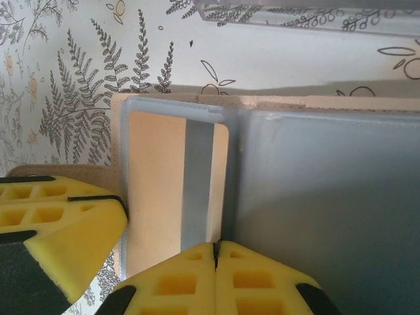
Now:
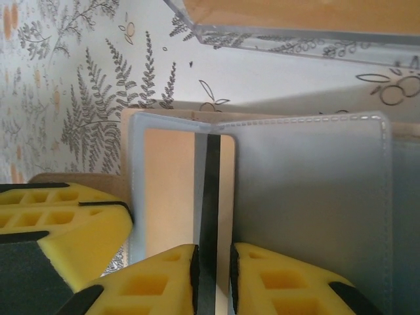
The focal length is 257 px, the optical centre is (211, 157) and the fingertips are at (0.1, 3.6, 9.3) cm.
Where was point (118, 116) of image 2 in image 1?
[107, 103]
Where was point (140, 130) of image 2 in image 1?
[133, 117]
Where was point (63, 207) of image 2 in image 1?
[51, 202]
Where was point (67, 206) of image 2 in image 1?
[55, 202]
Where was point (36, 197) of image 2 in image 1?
[18, 192]
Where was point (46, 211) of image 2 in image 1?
[31, 208]
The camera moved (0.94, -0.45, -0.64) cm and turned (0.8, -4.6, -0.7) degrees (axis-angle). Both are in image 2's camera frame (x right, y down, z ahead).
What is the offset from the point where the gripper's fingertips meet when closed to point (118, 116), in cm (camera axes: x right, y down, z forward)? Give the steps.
In image 1: (107, 103)
Lens distortion: small
With the camera's turn undone = (107, 103) rotated by (-0.8, 4.6, 0.7) degrees = (131, 107)
Shift in x = 131 − 118 = 13 px
Pixels from centre = 131 − 211 = -80 px
Depth = (focal length × move right − pixels from centre × move ahead) ÷ shift = (257 × 0.94 − (-80) × (-0.64)) ÷ 13 = (241.58 − 51.2) ÷ 13 = 190.38 ÷ 13 = 14.6 cm
Right of the camera = (x − centre x) × depth ÷ focal length = (118 − 211) × 14.6 ÷ 257 = -5.3 cm
Down from the camera = (y − centre y) × depth ÷ focal length = (116 − 157) × 14.6 ÷ 257 = -2.3 cm
Offset = (right, down, depth) − fingertips = (-5.3, -2.3, 14.6) − (0.1, 3.6, 9.3) = (-5.4, -5.9, 5.3) cm
Between the fingers? no
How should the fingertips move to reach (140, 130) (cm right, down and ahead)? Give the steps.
In image 1: (133, 117)
Lens distortion: small
With the camera's turn undone = (133, 117) rotated by (-0.8, 4.6, 0.7) degrees = (156, 121)
Shift in x = 156 − 140 = 16 px
Pixels from centre = 156 − 211 = -55 px
Depth = (focal length × move right − pixels from centre × move ahead) ÷ shift = (257 × 0.94 − (-55) × (-0.64)) ÷ 16 = (241.58 − 35.2) ÷ 16 = 206.38 ÷ 16 = 12.9 cm
Right of the camera = (x − centre x) × depth ÷ focal length = (140 − 211) × 12.9 ÷ 257 = -3.6 cm
Down from the camera = (y − centre y) × depth ÷ focal length = (130 − 157) × 12.9 ÷ 257 = -1.4 cm
Offset = (right, down, depth) − fingertips = (-3.6, -1.4, 12.9) − (0.1, 3.6, 9.3) = (-3.7, -5.0, 3.6) cm
Between the fingers? no
